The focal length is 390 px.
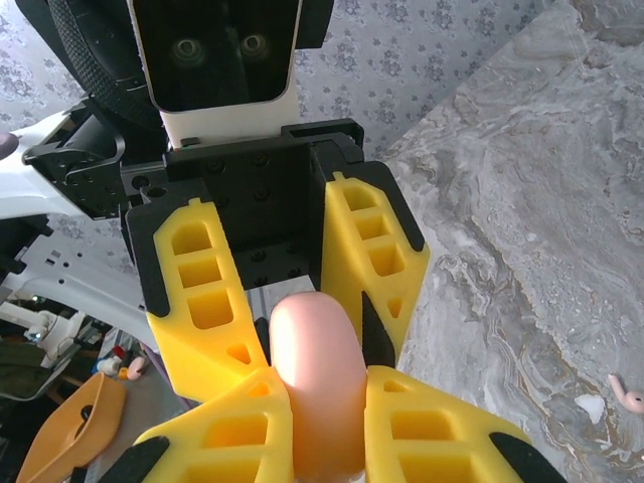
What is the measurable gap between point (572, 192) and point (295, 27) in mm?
418

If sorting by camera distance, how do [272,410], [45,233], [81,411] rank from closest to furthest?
[272,410]
[45,233]
[81,411]

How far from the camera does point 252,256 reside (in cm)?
16.0

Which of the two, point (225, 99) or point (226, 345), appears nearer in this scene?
point (226, 345)

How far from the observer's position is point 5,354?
2473mm

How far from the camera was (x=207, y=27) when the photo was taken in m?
0.100

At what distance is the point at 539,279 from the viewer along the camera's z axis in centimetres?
39.0

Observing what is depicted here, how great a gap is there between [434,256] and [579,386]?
21.9cm

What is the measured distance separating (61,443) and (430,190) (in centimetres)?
95.3

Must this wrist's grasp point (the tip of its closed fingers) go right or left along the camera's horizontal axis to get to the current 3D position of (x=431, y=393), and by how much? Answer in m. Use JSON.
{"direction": "right", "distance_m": 0.020}

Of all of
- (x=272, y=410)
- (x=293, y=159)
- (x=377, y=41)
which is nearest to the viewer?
(x=272, y=410)

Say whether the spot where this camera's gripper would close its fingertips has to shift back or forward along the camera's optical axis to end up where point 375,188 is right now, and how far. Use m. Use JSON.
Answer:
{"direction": "forward", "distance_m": 0.043}

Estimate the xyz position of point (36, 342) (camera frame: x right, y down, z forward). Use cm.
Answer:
(-94.0, 33.0, 127.5)

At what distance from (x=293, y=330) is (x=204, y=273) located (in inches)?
1.49

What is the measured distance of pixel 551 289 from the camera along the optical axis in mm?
376

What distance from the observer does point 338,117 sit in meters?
0.731

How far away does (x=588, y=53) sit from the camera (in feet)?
1.731

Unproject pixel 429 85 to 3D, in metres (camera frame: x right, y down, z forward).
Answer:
(0.200, -0.296, 0.739)

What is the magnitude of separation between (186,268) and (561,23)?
2.390ft

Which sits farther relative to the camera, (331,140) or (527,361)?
(527,361)

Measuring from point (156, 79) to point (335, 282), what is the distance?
0.274 feet

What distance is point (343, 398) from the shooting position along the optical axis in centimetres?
8.0

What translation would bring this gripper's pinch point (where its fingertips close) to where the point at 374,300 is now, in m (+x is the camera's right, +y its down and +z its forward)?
(0.014, -0.018, 0.021)

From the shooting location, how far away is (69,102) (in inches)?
24.22

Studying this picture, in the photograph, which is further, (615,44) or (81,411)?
(81,411)

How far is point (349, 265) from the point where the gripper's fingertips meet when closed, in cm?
4.2

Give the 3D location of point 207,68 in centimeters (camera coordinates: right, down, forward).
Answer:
(-3.3, -4.9, 11.1)
